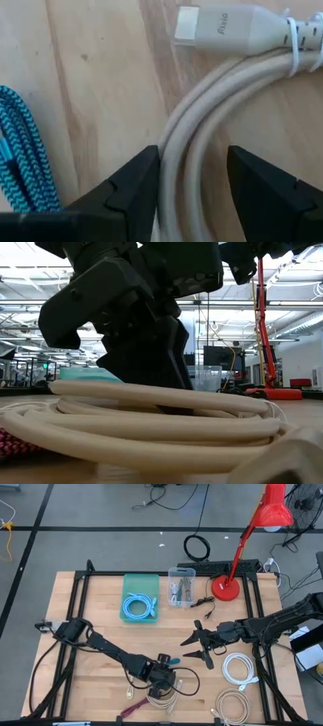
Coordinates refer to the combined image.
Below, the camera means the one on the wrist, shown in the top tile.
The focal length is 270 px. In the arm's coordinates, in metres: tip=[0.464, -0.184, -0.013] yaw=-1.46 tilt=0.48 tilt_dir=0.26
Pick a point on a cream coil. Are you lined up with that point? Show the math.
Cream coil: at (189, 180)
Spot straight below the gripper: (191, 154)
Offset right in the picture ~ -0.001 m
Offset up in the picture ~ -0.009 m
Picture right, in the arm's axes = (cos(yaw), sin(yaw)) = (cos(-1.46), sin(-1.46)) = (0.111, -0.994)
Picture up, in the arm's axes = (-sin(yaw), cos(yaw)) = (0.994, 0.111)
Move = offset right * picture right + offset up * picture up = -0.001 * (0.111, -0.994) + (-0.009) * (0.994, 0.111) = (-0.009, 0.000) m
Goal = tip + move = (0.464, -0.184) + (-0.009, 0.000) = (0.455, -0.184) m
Length of the move = sqrt((-0.009)**2 + 0.000**2) = 0.009 m
Lined up (within 0.02 m)? 0.009 < 0.02, so yes
